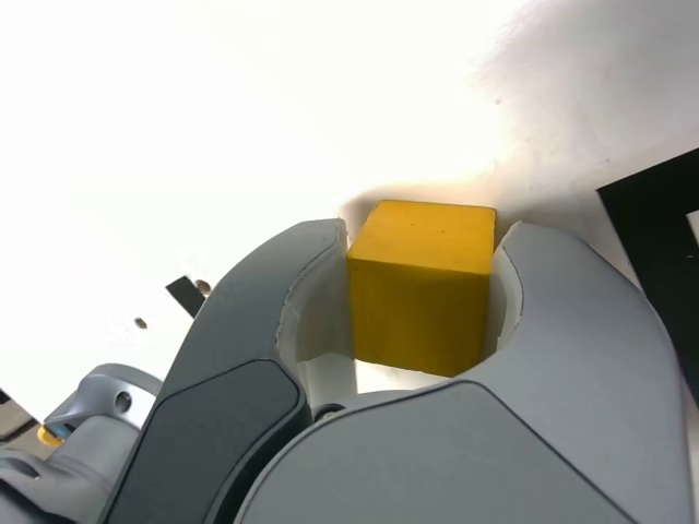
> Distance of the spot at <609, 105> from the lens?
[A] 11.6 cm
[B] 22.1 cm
[A]
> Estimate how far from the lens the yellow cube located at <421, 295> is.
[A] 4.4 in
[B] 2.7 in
[A]
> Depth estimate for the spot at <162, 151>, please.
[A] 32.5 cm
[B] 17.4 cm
[B]
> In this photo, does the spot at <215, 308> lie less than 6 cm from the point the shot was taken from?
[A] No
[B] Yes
[A]
